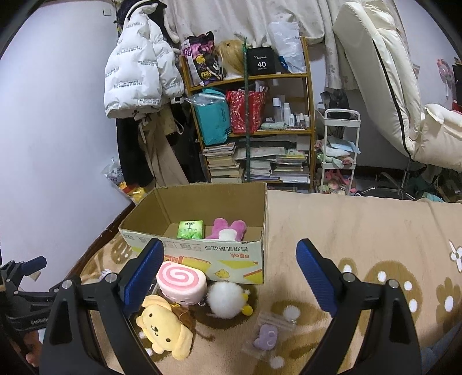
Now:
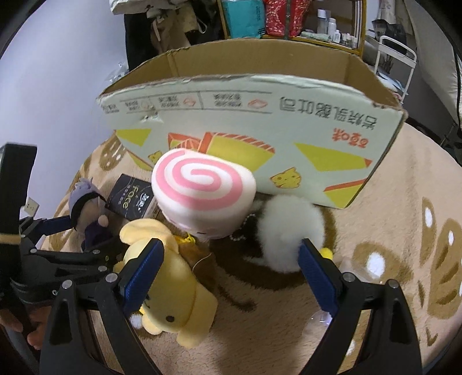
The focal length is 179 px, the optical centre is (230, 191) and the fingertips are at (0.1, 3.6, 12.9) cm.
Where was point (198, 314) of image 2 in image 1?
[182, 339]
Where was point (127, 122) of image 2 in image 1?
[139, 245]
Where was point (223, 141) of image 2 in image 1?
[188, 259]
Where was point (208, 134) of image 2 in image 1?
[181, 256]
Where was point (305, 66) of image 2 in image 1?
[239, 200]
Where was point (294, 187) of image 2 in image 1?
[227, 277]
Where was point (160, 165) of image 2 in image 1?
[160, 270]
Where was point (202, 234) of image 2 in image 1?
[183, 302]
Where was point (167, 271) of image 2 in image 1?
[165, 317]
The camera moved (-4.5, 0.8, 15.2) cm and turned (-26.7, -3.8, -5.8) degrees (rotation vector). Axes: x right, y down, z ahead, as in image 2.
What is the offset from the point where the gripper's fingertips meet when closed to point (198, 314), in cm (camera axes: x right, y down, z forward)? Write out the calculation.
In image 1: (182, 339)
Lens distortion: too large to triangulate
Depth by eye: about 10.3 cm
Right of the camera: about -2.3 cm
Down from the camera: about 8.6 cm
From the fingertips = (right, down, depth) - fingertips = (-2.3, 8.6, 10.3) - (0.1, 3.6, 12.9) = (-2.4, 5.0, -2.6) cm
Would the fingertips close on that exact spot? no
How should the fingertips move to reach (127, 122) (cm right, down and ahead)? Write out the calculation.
In image 1: (139, 245)
Lens distortion: too large to triangulate
Depth by eye: about 13.4 cm
Right of the camera: about -9.3 cm
Down from the camera: about -6.3 cm
From the fingertips = (right, down, depth) - fingertips = (-9.3, -6.3, 13.4) - (0.1, 3.6, 12.9) = (-9.4, -9.9, 0.5) cm
Would the fingertips close on that exact spot? no
